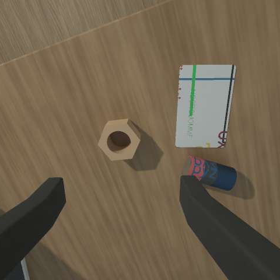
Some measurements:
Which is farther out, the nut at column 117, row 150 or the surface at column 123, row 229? The surface at column 123, row 229, I'd say.
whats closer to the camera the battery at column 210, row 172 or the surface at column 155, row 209 The battery at column 210, row 172 is the nearer one.
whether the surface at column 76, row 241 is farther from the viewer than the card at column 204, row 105 Yes
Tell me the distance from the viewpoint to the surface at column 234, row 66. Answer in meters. Around 0.203 metres.
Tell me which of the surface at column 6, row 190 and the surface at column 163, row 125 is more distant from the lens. The surface at column 6, row 190 lies farther out.
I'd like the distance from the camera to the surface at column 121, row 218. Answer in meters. 0.269 metres from the camera.
